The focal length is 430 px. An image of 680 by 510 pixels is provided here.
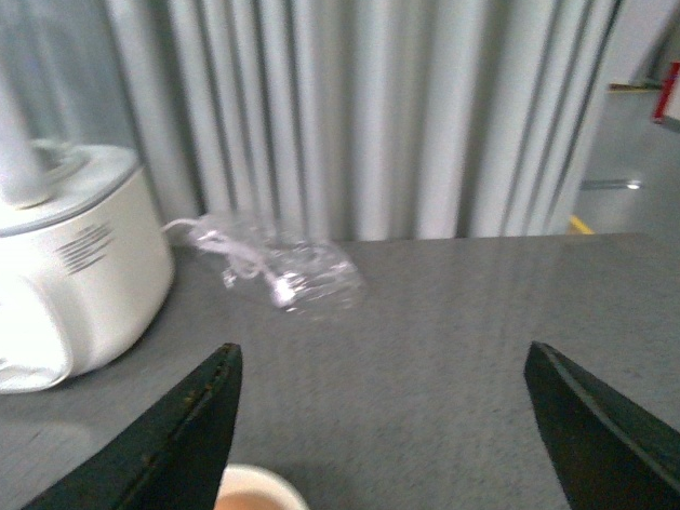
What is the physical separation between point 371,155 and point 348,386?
1.011 ft

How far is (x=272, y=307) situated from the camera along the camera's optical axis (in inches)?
20.11

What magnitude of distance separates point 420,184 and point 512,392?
32.2 centimetres

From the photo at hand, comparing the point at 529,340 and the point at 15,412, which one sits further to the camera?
the point at 529,340

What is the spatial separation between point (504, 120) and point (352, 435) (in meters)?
0.435

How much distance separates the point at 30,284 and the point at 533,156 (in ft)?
1.904

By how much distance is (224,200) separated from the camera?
23.20 inches

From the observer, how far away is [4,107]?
282mm

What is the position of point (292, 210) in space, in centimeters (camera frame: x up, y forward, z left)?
(6.2, 60.1, 6.6)

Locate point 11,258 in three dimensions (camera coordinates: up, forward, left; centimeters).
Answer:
(-0.3, 31.2, 24.0)

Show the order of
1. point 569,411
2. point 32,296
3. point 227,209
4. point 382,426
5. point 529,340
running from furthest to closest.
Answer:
point 227,209
point 529,340
point 382,426
point 32,296
point 569,411

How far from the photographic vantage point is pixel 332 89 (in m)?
0.524

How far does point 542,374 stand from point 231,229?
1.728ft

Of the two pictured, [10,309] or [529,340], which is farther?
[529,340]

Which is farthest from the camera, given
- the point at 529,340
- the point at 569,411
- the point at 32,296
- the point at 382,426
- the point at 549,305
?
the point at 549,305

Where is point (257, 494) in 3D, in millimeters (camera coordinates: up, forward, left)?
(-154, 273, 53)

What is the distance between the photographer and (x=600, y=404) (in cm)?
7.6

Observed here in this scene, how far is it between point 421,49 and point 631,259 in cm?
41.1

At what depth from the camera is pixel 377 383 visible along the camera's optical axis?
410mm

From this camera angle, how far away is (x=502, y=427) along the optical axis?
14.40 inches

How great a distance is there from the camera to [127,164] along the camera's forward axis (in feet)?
1.369

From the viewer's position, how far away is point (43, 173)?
32.2cm

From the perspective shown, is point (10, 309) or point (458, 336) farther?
point (458, 336)
